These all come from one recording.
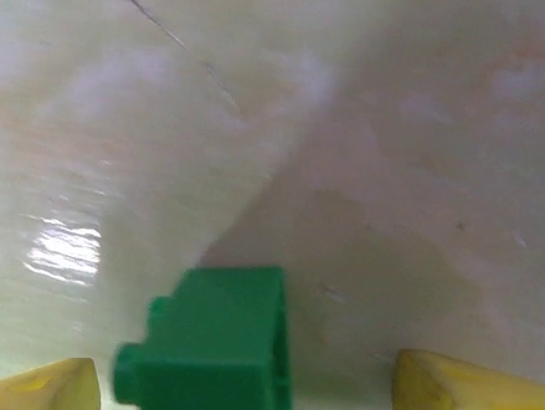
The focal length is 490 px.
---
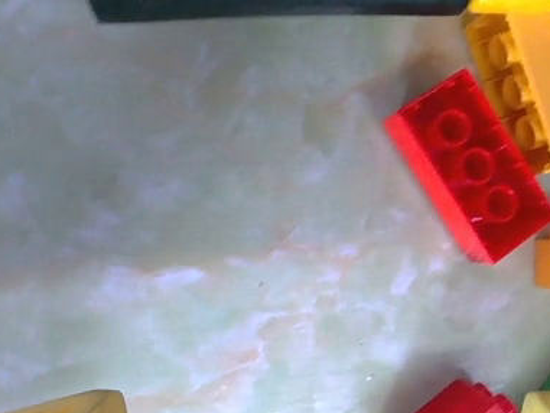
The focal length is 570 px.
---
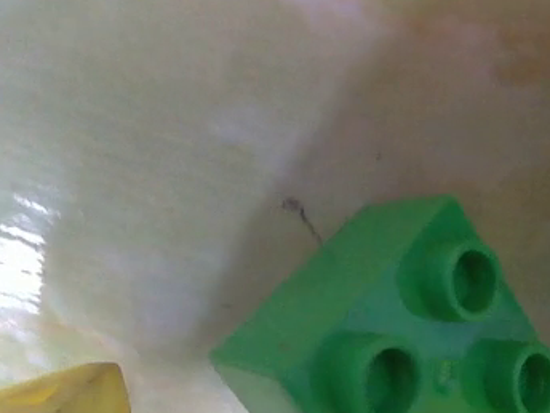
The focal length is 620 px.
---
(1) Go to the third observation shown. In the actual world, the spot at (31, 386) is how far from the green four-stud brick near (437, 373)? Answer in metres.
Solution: 0.054
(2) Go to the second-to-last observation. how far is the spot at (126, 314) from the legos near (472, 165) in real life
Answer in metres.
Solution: 0.133
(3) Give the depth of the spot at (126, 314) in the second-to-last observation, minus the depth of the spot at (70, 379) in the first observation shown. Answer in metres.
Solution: 0.123
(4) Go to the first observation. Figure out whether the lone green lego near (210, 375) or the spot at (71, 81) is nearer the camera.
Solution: lone green lego near (210, 375)
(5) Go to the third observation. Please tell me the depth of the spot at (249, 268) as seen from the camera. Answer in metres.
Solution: 0.098
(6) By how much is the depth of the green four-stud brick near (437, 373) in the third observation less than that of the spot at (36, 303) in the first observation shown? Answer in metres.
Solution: 0.029
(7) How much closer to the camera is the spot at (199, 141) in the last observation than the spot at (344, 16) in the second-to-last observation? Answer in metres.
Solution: 0.124
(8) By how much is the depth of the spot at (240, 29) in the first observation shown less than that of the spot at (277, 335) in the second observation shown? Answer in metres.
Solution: 0.126
